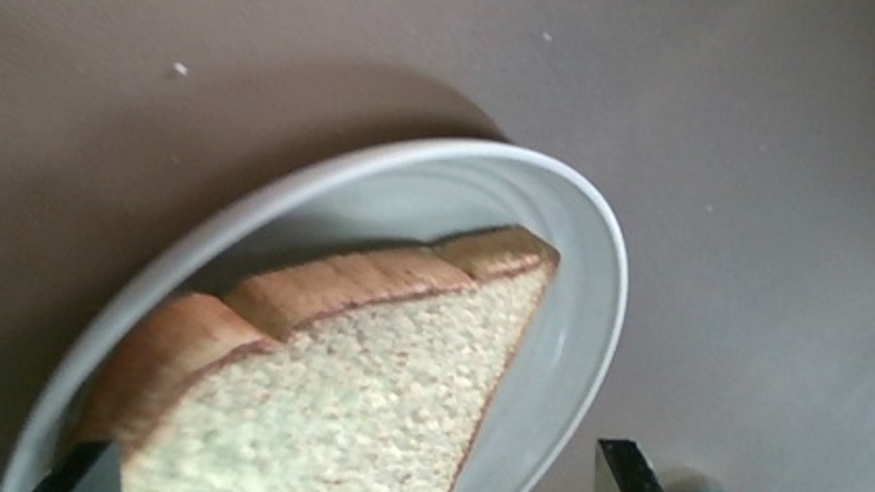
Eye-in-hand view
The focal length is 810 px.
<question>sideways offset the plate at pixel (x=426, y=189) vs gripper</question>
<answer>Best guess: 1.4 centimetres to the right.</answer>
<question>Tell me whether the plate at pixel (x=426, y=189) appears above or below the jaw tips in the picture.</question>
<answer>In the picture, the plate at pixel (x=426, y=189) is above the jaw tips.</answer>
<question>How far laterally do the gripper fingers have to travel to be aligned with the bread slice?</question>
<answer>Should be 2.0 centimetres to the left.</answer>
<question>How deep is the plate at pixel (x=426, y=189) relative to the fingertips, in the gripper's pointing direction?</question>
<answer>I'd say 5.6 centimetres.</answer>
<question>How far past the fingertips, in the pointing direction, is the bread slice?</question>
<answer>4.1 centimetres from the fingertips.</answer>
